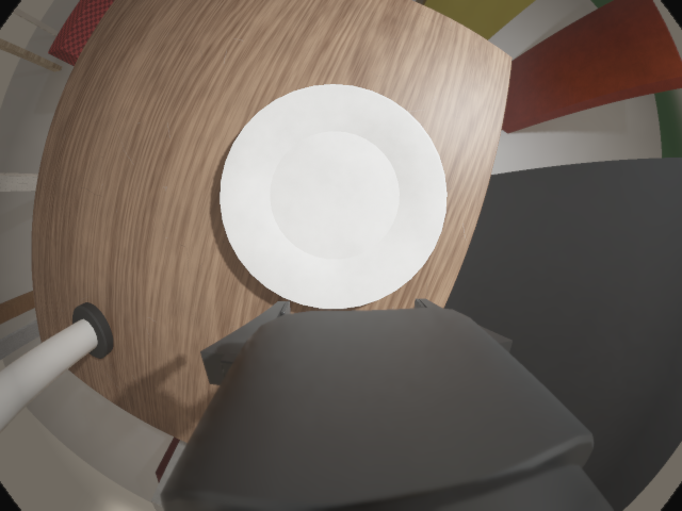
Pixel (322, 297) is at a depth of 26 centimetres.
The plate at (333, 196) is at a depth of 25 centimetres.
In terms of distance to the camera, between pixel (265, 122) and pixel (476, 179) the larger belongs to pixel (476, 179).
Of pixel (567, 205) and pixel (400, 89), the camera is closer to pixel (400, 89).
